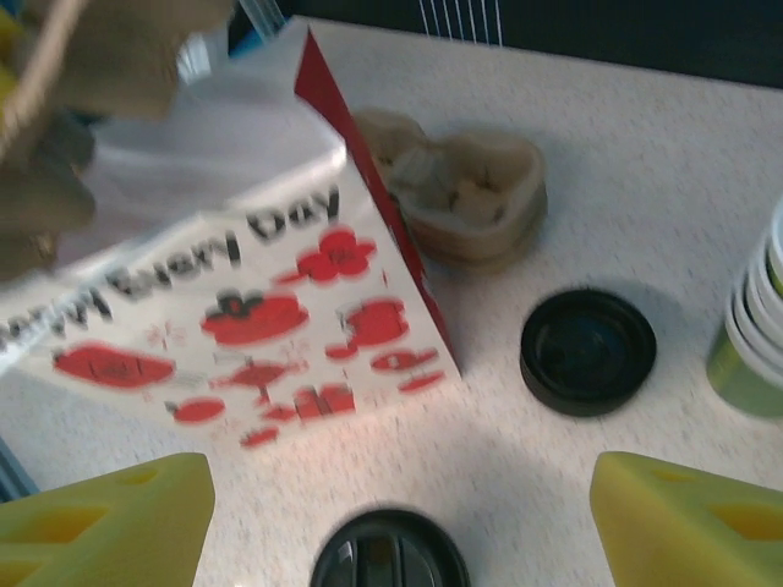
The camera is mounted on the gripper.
(1) Cropping slivers off the image's upper edge, which object is lost sooner, the brown cup carrier seen at (469, 190) or the mint cup seen at (749, 382)?
Solution: The brown cup carrier
(2) In a pixel editor, which arrow, right or left, would you hold to drag a marker placed on the black lid seen at (589, 343) over to the brown cup carrier seen at (469, 190)?
Solution: Left
(3) If a laser dot intended for the brown cup carrier seen at (469, 190) fell on the mint cup seen at (749, 382), would the dot be off to the left or right of where it should be?
Solution: Right
(4) Swiping the black lid seen at (589, 343) away from the gripper: right or left, from the camera's view?
Solution: Right
(5) If a spotlight crossed the photo starting at the right edge, would it light the mint cup seen at (749, 382) after or before lighting the centre?
Solution: Before
